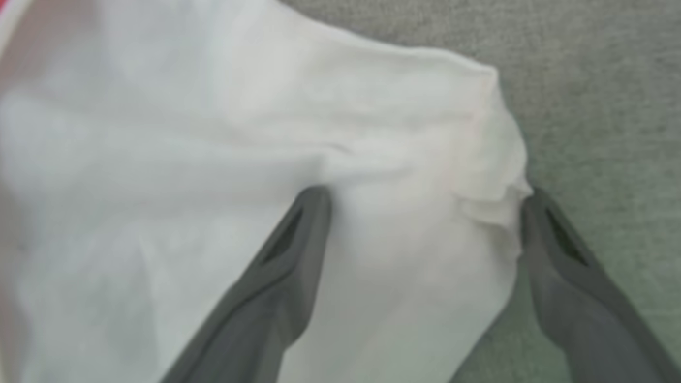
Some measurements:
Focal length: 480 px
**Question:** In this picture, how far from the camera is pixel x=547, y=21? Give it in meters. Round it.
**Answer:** 0.10 meters

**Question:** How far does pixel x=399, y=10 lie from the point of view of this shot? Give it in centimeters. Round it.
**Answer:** 11 centimeters

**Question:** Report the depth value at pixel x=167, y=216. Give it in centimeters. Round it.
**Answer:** 12 centimeters

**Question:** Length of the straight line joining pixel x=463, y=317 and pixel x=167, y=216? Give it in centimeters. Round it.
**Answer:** 7 centimeters

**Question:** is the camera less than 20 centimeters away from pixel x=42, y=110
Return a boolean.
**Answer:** True

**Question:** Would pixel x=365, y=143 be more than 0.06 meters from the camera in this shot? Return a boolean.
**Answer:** True

